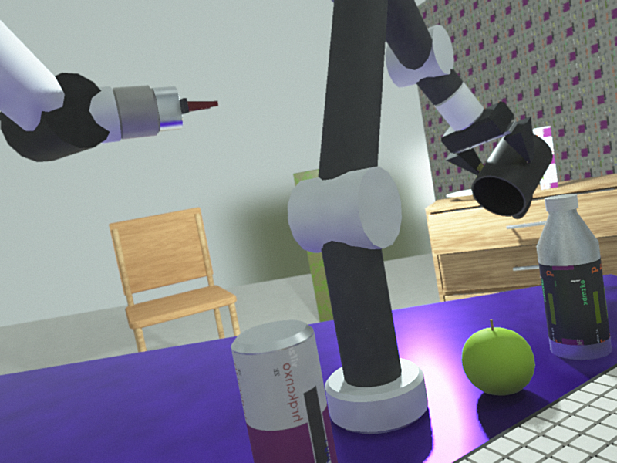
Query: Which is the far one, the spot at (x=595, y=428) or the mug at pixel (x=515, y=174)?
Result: The mug at pixel (x=515, y=174).
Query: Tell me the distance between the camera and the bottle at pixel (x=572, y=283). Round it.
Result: 0.49 m.
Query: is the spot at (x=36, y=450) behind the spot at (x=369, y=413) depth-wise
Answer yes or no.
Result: Yes.
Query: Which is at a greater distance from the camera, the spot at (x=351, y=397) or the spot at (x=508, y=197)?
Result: The spot at (x=508, y=197).
